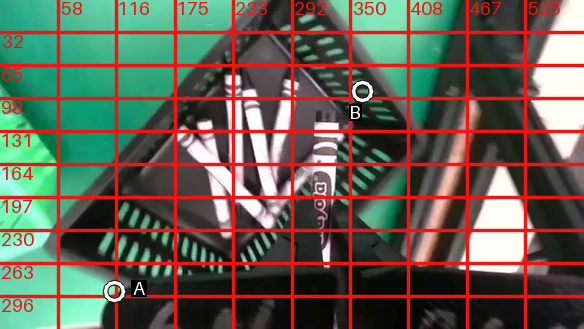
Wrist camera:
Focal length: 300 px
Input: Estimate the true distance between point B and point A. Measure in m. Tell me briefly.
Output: About 0.201m apart.
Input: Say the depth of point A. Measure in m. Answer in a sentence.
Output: That's 0.194m.
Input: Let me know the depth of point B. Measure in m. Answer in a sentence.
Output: I'd say 0.159m.
